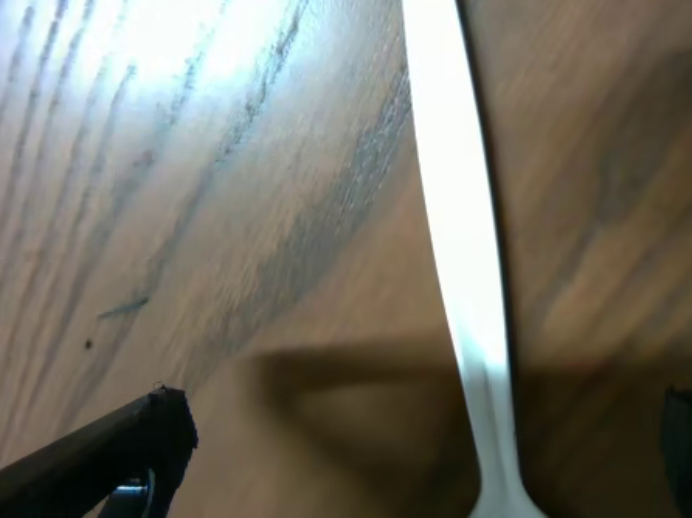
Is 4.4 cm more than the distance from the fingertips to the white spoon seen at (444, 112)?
No.
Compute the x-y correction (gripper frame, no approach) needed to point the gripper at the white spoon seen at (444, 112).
0.5 cm right, 5.4 cm up.
